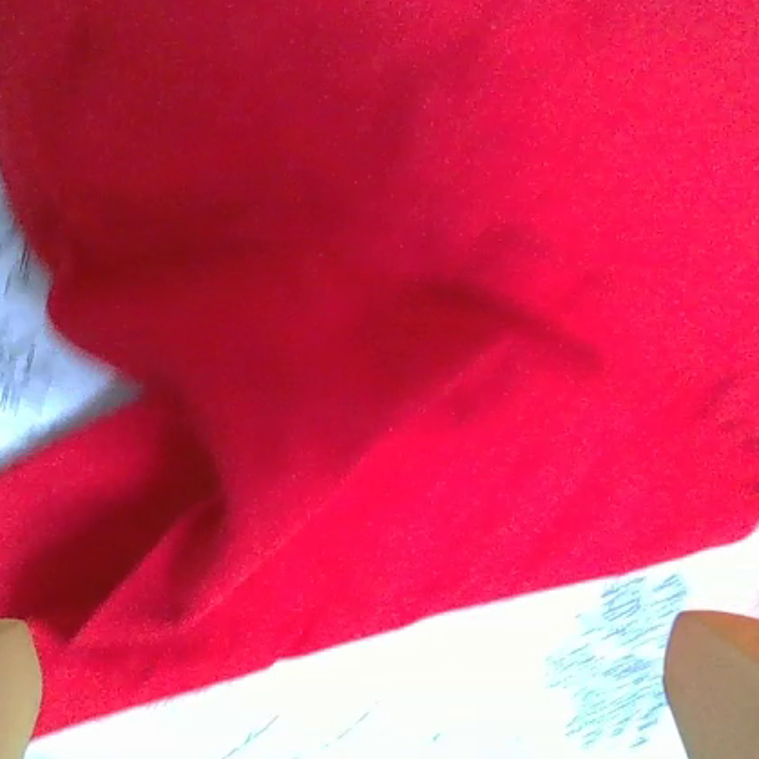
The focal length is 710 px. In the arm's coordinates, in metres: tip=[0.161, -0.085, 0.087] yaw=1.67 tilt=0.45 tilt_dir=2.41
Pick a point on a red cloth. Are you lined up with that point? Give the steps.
Red cloth: pixel (495, 265)
Spot straight below the gripper: (272, 538)
Gap right in the image ≈ 0.064 m
Gap up in the image ≈ 0.051 m
Image right, in the arm's axes = (cos(yaw), sin(yaw)) = (cos(1.67), sin(1.67)) = (-0.099, 0.995)
Image up, in the arm's axes = (-sin(yaw), cos(yaw)) = (-0.995, -0.099)
Move = gap right · image right + gap up · image up = 0.064 · (-0.099, 0.995) + 0.051 · (-0.995, -0.099) = (-0.057, 0.059) m
Target = tip + move = (0.161, -0.085) + (-0.057, 0.059) = (0.104, -0.026) m
Length of the move = √((-0.057)² + 0.059²) = 0.082 m
Lined up (within 0.02 m)? 0.082 ≥ 0.02, so no
